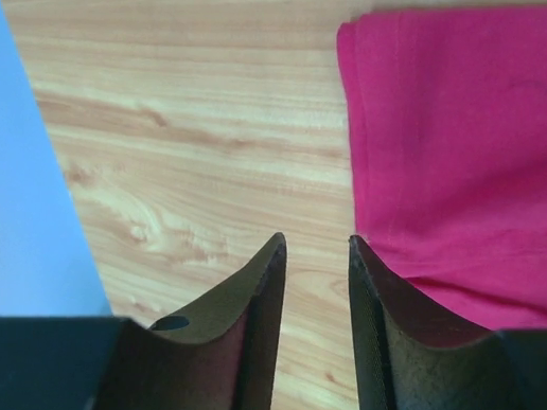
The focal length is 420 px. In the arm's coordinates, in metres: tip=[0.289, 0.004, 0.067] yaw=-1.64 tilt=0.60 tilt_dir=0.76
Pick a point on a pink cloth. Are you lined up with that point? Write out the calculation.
Pink cloth: pixel (501, 120)
Where the gripper would land if lowered vertically: (372, 184)
Offset right in the image ≈ 0.050 m
Offset up in the image ≈ 0.039 m
Image right, in the arm's axes = (cos(yaw), sin(yaw)) = (cos(-1.64), sin(-1.64)) = (-0.069, -0.998)
Image up, in the arm's axes = (-sin(yaw), cos(yaw)) = (0.998, -0.069)
Move = offset right · image right + offset up · image up = 0.050 · (-0.069, -0.998) + 0.039 · (0.998, -0.069) = (0.035, -0.053) m
Target = tip + move = (0.289, 0.004) + (0.035, -0.053) = (0.324, -0.049) m
Length of the move = √(0.035² + (-0.053)²) = 0.064 m
Lined up (within 0.02 m)? 0.064 ≥ 0.02, so no
